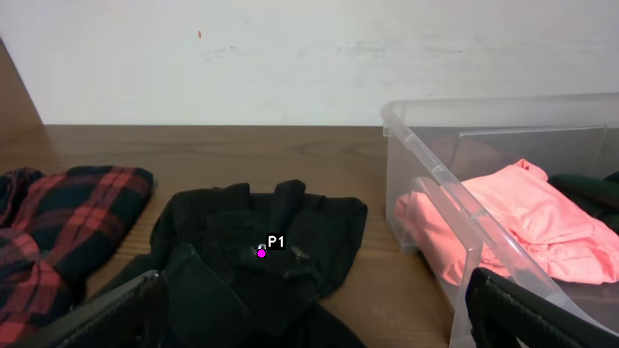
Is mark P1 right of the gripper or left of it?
left
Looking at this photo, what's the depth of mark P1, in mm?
244
